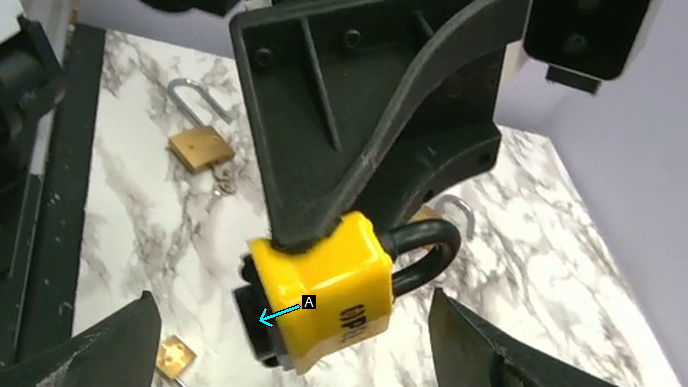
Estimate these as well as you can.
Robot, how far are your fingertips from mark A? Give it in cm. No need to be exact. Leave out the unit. 1
